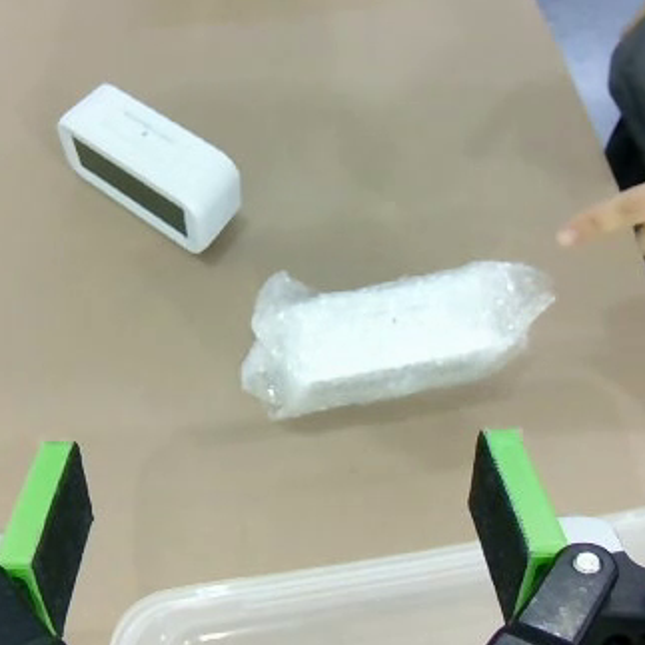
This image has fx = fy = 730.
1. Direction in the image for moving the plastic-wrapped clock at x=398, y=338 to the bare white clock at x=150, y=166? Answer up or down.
Up.
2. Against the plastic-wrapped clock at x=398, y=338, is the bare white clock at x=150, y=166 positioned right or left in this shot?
Left.
